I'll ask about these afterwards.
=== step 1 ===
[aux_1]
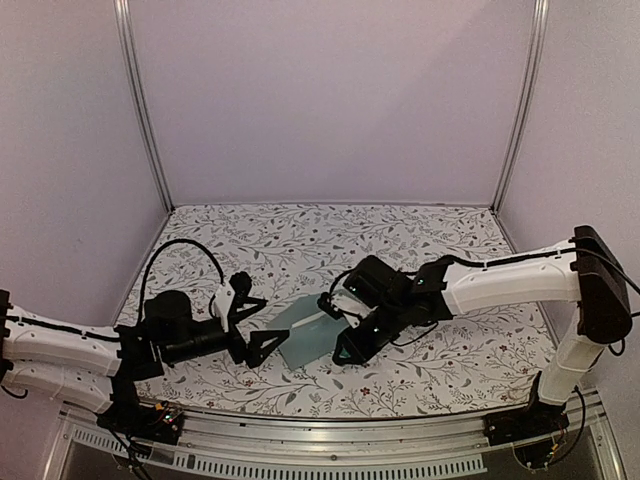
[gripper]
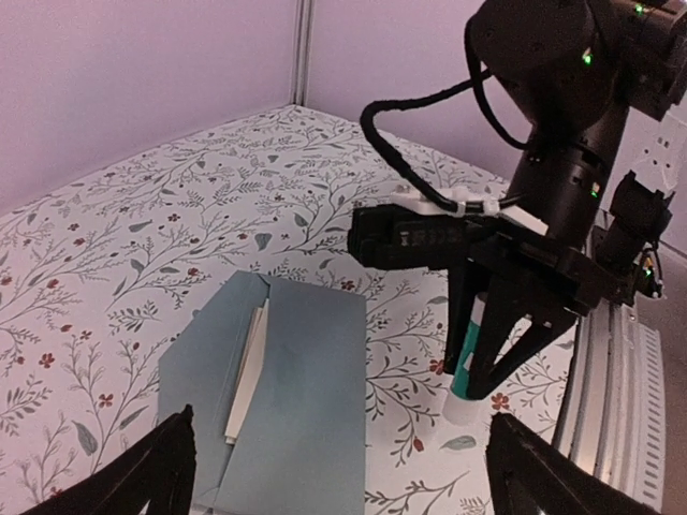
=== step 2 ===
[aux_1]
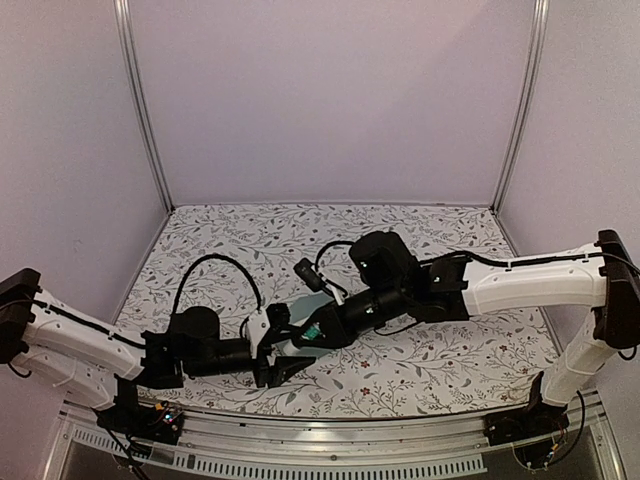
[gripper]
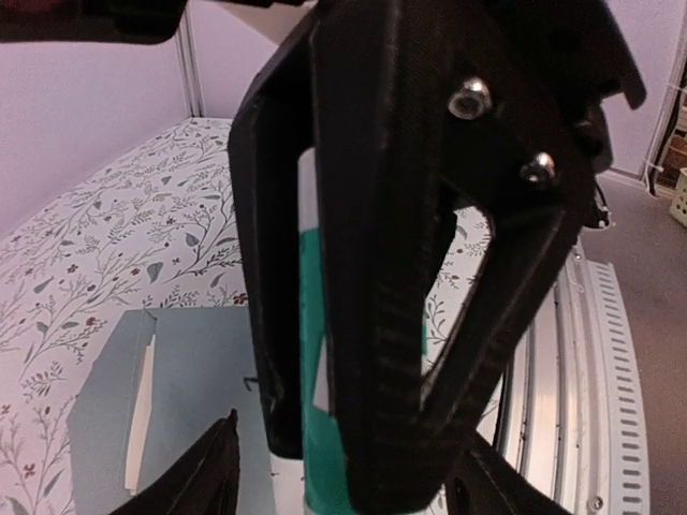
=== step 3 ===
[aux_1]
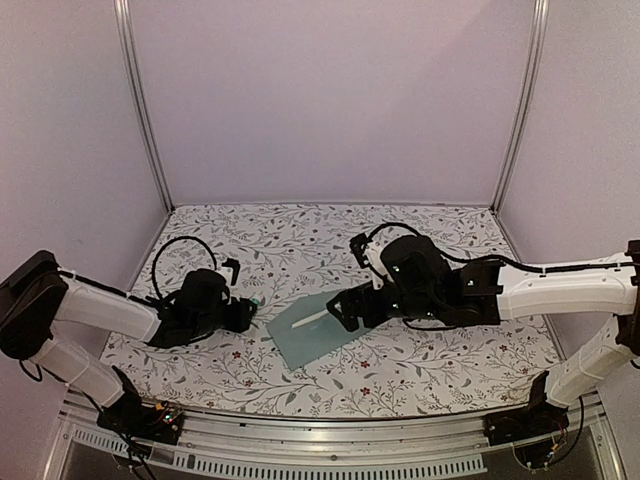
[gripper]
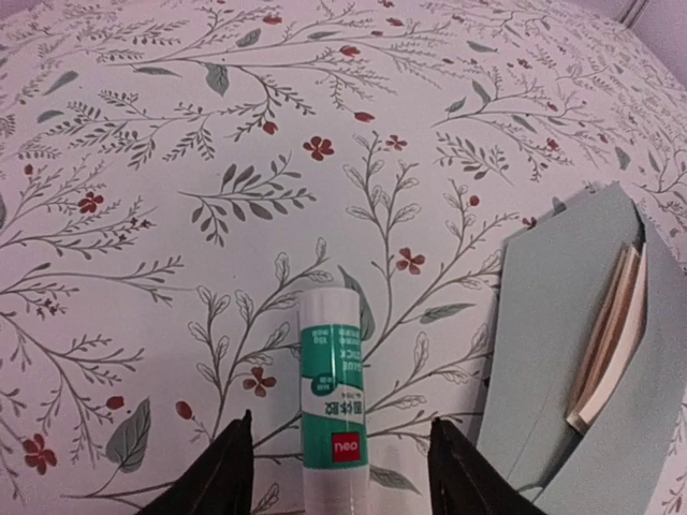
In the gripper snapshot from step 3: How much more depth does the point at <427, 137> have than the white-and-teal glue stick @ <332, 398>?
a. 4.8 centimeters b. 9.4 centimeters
b
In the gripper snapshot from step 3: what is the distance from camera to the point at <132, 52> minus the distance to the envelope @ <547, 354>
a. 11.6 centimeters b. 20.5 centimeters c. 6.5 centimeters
c
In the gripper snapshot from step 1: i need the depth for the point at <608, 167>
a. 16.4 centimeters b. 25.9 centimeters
a
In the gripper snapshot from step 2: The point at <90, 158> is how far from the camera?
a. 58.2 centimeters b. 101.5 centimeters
a
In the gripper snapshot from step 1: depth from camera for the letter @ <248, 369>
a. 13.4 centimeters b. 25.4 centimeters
b
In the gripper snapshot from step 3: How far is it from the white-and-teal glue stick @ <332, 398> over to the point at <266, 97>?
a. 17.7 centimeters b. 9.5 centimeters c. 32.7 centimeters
a
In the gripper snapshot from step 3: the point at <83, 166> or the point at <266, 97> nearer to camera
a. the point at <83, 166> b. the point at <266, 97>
a
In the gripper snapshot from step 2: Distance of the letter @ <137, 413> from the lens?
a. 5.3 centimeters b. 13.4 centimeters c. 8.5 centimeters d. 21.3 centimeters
d
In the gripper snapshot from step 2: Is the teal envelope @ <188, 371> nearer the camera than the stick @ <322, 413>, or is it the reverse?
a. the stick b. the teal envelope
a
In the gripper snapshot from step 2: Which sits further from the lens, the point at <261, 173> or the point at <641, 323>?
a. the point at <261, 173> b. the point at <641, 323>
b
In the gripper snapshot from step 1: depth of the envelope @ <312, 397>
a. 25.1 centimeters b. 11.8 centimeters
a
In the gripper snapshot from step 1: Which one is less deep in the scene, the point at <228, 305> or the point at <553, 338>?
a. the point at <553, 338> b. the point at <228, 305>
a
